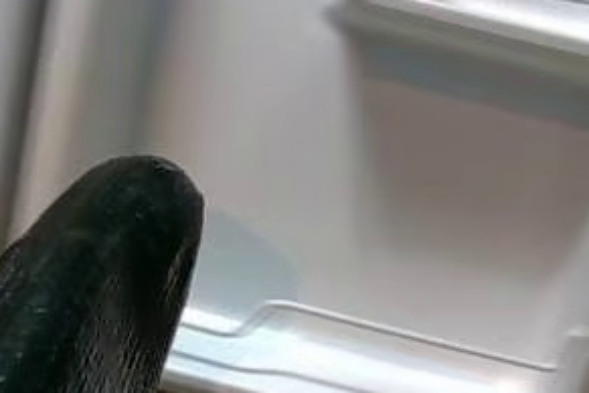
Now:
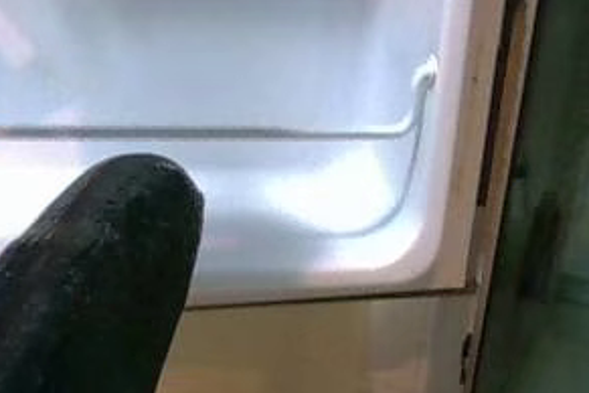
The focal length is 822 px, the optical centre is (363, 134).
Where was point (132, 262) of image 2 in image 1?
on the gripper
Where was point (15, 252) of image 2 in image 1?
on the gripper
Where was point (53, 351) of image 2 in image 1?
on the gripper
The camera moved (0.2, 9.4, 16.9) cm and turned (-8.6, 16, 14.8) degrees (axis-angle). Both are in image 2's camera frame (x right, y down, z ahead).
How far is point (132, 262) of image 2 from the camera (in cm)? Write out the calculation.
Same point in image 1: it moves with the camera, so can't triangulate
Depth by eye ~ 7.9 cm
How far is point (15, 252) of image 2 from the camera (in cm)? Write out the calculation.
Same point in image 1: it moves with the camera, so can't triangulate
Depth by eye ~ 7.1 cm
